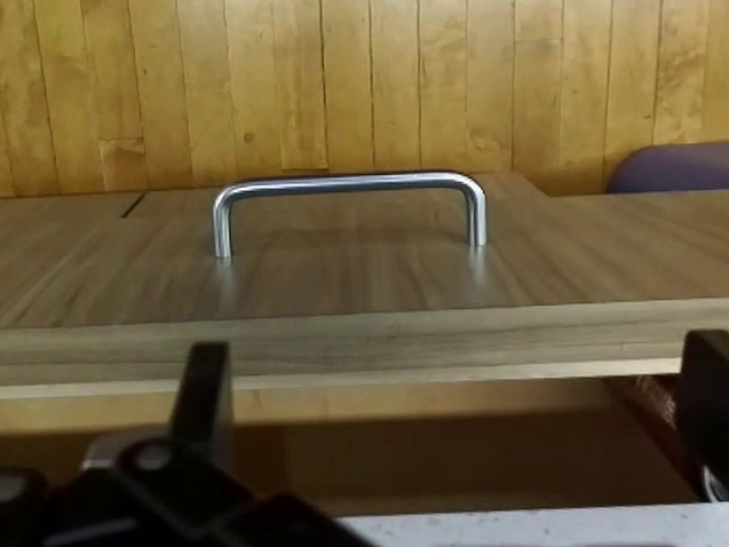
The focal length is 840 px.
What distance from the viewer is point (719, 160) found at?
37.27 inches

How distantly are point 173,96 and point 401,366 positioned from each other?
833 millimetres

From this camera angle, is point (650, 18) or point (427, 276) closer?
point (427, 276)

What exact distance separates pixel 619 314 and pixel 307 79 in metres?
0.807

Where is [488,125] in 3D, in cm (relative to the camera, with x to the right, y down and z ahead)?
(15.1, -18.3, 105.7)

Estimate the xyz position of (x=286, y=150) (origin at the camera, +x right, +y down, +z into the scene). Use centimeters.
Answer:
(-9.9, -15.5, 105.4)

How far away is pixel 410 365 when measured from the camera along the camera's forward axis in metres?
0.276

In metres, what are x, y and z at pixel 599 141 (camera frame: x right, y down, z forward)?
(0.288, -0.164, 1.071)

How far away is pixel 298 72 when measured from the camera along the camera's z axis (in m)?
1.029

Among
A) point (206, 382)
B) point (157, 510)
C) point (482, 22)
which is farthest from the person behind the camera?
point (482, 22)

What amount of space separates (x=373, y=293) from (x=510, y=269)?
0.056 m

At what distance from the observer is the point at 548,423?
39.3cm

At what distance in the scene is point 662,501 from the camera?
13.23 inches

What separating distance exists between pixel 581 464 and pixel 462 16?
755 mm

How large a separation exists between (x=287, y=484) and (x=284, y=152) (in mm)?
716

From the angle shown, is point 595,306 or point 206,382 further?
point 595,306

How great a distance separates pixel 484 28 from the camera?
102.4cm

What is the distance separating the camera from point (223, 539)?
9.1 centimetres

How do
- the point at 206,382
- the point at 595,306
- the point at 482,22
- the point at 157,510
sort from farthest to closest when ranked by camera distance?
the point at 482,22 > the point at 595,306 > the point at 206,382 > the point at 157,510

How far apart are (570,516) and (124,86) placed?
89.2 cm

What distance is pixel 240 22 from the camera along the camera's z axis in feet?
3.314

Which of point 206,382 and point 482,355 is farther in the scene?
point 482,355

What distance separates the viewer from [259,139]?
105.0 centimetres
